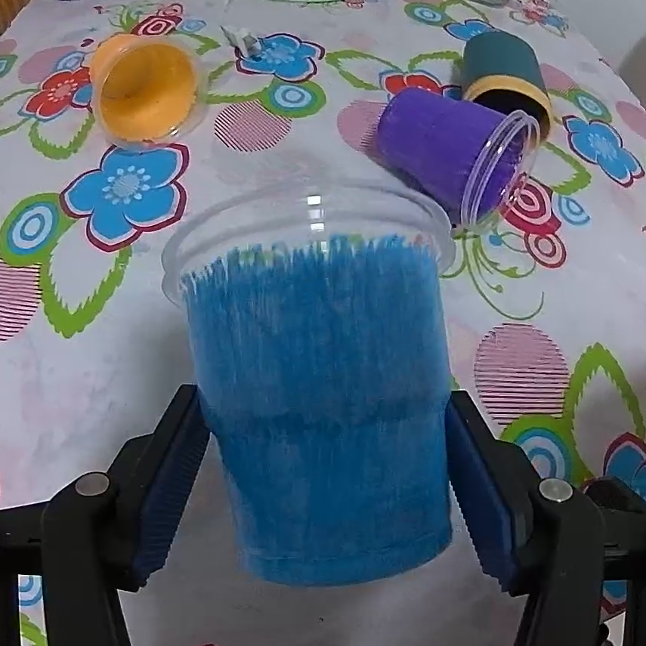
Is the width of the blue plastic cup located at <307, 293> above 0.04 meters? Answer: Yes.
